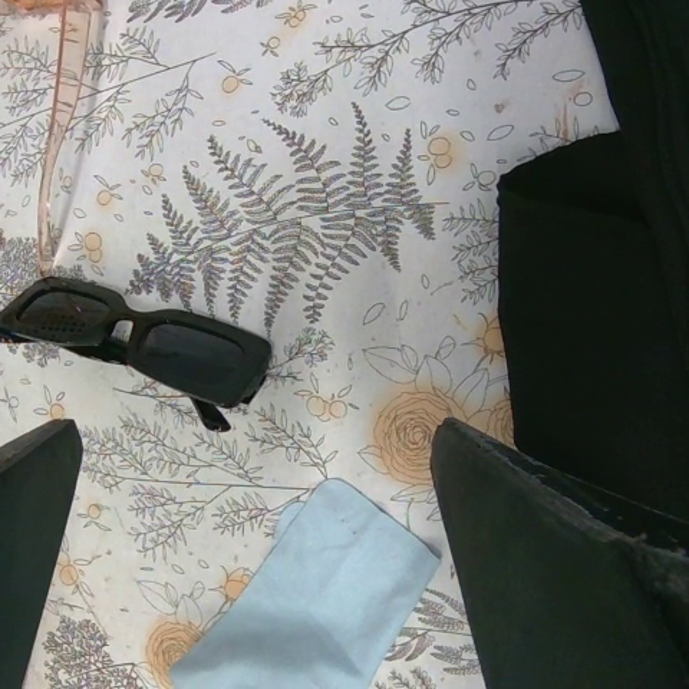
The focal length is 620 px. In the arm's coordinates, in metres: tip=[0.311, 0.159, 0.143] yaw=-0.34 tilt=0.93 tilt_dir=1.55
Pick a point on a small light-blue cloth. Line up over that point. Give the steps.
Small light-blue cloth: at (306, 630)
Going straight down, the gripper lands at: (377, 389)
Gap right in the image ≈ -0.034 m
Gap up in the image ≈ -0.115 m
Image right, in the arm's axes = (cos(yaw), sin(yaw)) = (cos(-0.34), sin(-0.34)) = (0.943, -0.333)
Image up, in the arm's axes = (-sin(yaw), cos(yaw)) = (0.333, 0.943)
Move = gap right · image right + gap up · image up = -0.034 · (0.943, -0.333) + (-0.115) · (0.333, 0.943) = (-0.070, -0.097) m
Target = tip + move = (0.311, 0.159) + (-0.070, -0.097) = (0.241, 0.062) m
Distance to move = √((-0.070)² + (-0.097)²) = 0.120 m
Lined up to begin with (within 0.02 m)? 0.120 ≥ 0.02, so no
